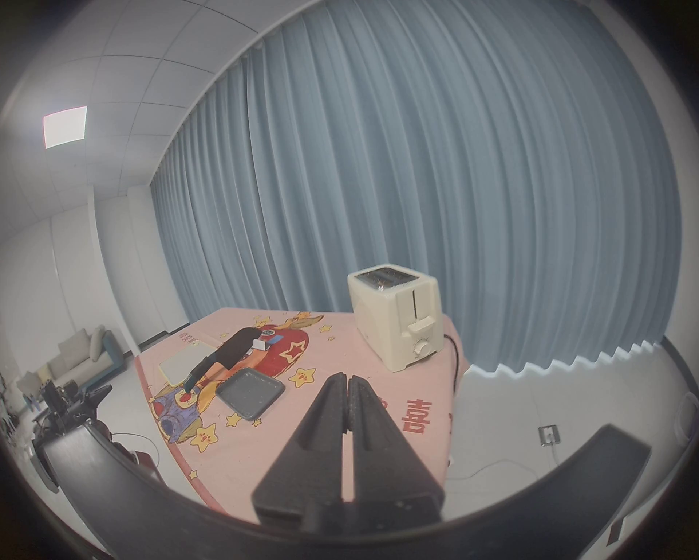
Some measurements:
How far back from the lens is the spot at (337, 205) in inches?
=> 40.0 in or so.
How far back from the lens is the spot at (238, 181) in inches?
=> 49.3 in or so.
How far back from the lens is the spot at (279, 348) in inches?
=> 19.8 in or so.
